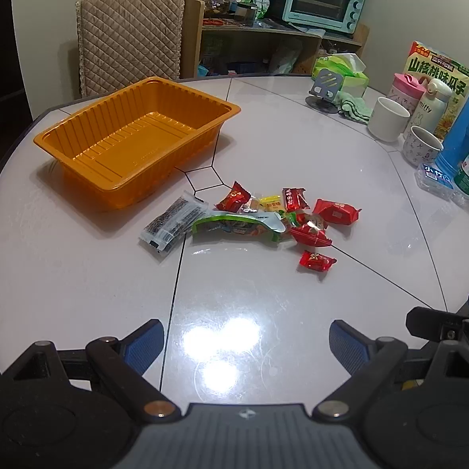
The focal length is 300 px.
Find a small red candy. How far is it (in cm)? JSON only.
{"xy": [317, 260], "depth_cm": 35.5}
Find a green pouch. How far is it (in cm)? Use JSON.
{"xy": [237, 227], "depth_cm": 36.3}
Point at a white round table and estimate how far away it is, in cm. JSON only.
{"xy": [76, 278], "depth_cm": 30.9}
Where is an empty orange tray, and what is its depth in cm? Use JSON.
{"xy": [80, 131], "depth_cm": 40.9}
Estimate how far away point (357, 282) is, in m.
0.371
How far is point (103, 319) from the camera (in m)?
0.289
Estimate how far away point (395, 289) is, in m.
0.374
